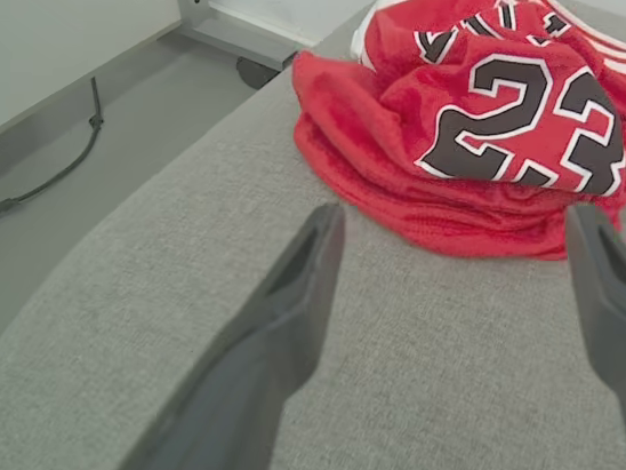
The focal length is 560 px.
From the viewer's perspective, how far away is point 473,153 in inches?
9.06

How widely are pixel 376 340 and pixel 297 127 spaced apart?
0.124 meters

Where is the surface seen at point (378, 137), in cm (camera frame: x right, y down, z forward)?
(2.9, -4.5, 25.4)

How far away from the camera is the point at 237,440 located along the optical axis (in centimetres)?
7.2

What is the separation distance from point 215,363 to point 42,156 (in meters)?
0.839

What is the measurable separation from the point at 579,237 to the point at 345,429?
15.6 cm

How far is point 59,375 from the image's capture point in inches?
10.17

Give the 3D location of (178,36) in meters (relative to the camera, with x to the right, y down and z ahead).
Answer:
(-0.234, -0.349, 1.005)

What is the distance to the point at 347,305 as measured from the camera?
249mm

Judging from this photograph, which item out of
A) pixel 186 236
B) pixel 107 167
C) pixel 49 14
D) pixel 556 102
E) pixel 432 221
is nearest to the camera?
pixel 556 102

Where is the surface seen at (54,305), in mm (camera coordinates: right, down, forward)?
(-112, 30, 281)

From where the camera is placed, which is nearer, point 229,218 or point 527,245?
point 527,245

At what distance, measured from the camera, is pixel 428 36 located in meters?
0.246

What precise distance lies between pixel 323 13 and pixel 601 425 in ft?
2.336

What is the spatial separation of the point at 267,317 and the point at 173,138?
0.796 meters

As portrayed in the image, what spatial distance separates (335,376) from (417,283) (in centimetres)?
5.3

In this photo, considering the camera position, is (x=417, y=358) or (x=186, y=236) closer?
(x=417, y=358)

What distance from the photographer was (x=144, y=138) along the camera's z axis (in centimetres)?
84.6

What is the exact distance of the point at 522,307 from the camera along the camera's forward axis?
0.777 feet

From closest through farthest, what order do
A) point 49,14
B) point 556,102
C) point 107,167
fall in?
1. point 556,102
2. point 49,14
3. point 107,167

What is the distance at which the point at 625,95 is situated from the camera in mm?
254

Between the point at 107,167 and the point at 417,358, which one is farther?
the point at 107,167

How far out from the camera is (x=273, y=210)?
291 mm
